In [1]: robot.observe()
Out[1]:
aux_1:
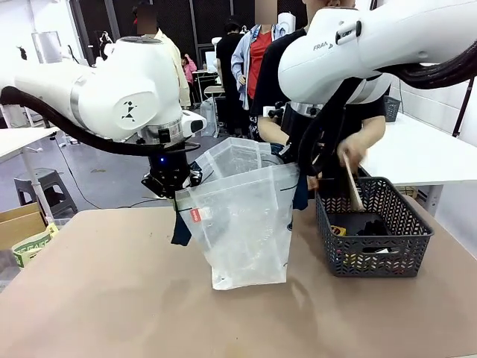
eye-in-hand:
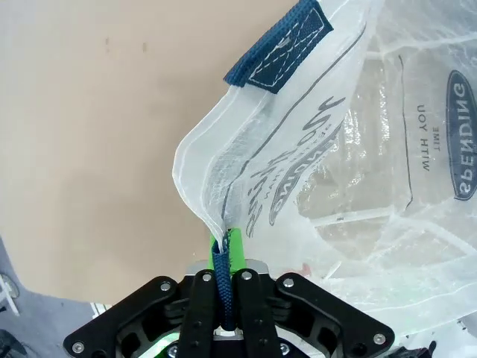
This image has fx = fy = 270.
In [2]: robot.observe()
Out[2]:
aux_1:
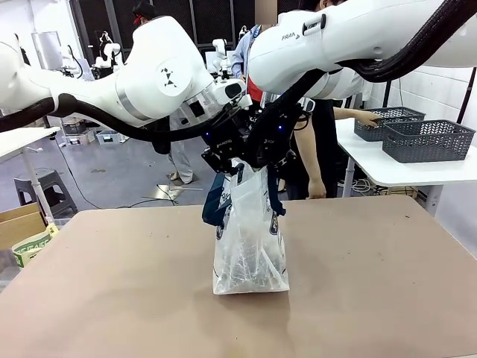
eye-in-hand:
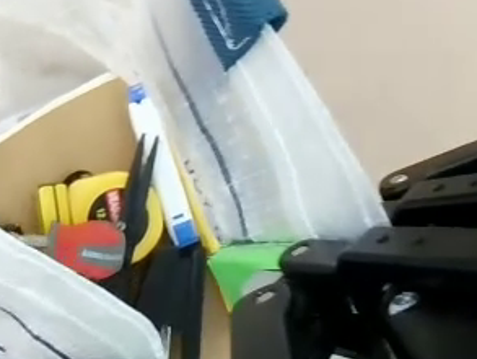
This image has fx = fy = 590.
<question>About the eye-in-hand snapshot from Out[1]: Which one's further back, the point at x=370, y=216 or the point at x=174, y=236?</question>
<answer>the point at x=174, y=236</answer>
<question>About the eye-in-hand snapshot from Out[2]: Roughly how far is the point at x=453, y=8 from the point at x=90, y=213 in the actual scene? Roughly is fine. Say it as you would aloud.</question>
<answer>thirty-nine centimetres</answer>
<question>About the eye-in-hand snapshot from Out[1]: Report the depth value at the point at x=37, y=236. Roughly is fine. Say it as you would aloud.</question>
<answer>thirty-seven centimetres</answer>
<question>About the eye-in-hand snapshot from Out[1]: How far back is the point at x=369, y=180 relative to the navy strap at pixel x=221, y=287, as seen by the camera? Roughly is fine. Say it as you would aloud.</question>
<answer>twenty-one centimetres</answer>
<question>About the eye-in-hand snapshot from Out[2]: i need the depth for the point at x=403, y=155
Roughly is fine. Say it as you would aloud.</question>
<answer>forty-nine centimetres</answer>
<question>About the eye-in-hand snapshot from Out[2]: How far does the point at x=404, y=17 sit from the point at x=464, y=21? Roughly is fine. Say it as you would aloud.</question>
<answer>eight centimetres</answer>
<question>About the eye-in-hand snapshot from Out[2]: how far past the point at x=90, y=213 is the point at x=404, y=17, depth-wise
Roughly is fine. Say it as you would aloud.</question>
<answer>thirteen centimetres</answer>
